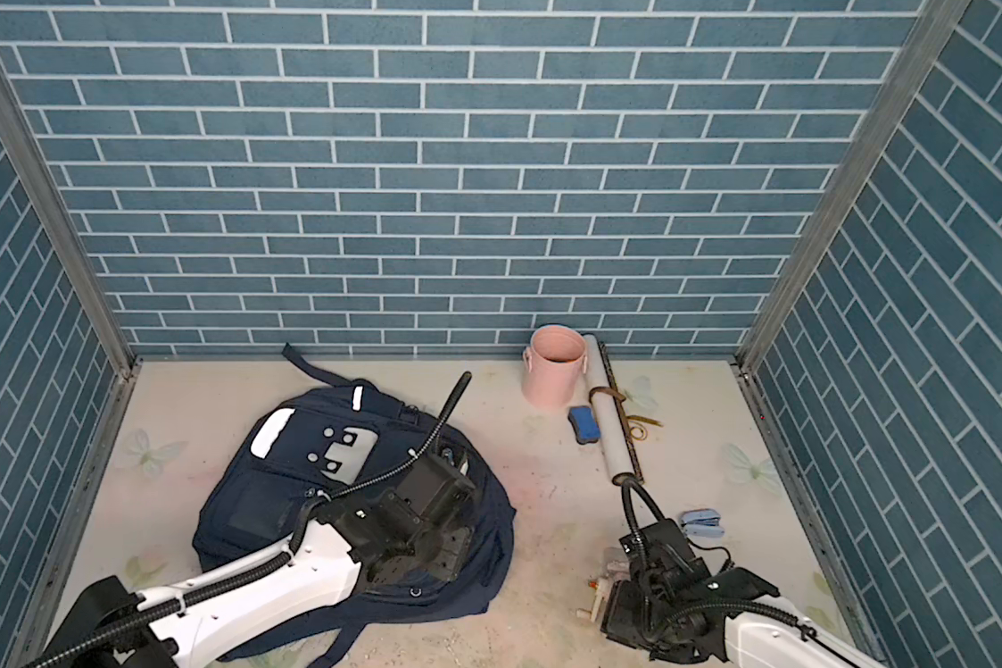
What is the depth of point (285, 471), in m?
0.998
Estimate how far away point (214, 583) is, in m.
0.484
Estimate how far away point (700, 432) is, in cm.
114.1
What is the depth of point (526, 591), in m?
0.947
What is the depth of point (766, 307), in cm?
118.7
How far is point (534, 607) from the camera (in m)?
0.930
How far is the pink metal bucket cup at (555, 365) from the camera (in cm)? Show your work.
Real span: about 14.8 cm
Edge pixels: (555, 323), (555, 407)
Apparent span = 407 - 323 = 84 px
Focal length: about 660 px
Distance from the camera = focal length * real span / apparent span = 660 * 14.8 / 84 = 116.3 cm
